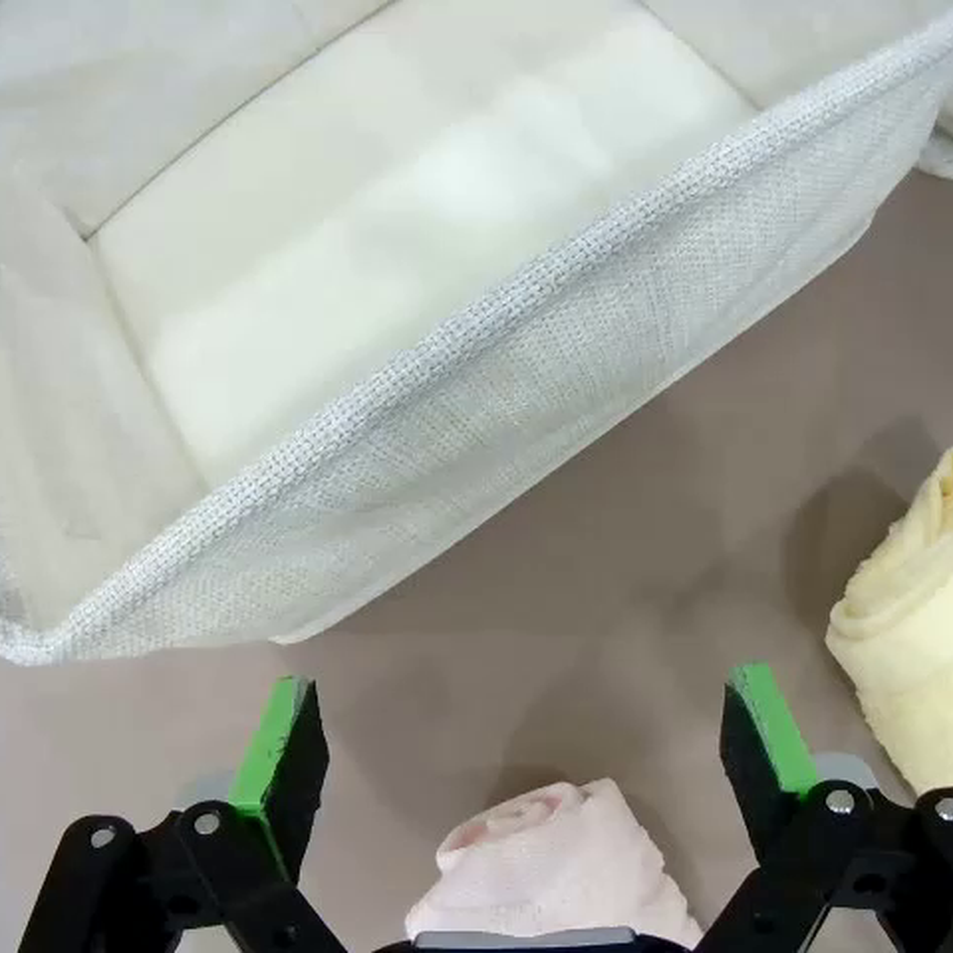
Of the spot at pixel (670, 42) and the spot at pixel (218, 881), the spot at pixel (218, 881) is higher.
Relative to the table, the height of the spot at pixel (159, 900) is sixteen centimetres.
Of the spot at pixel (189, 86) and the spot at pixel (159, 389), the spot at pixel (189, 86) is higher.
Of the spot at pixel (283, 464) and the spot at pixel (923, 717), the spot at pixel (283, 464) is higher.
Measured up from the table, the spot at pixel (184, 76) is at four centimetres.
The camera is twenty-four centimetres above the table.
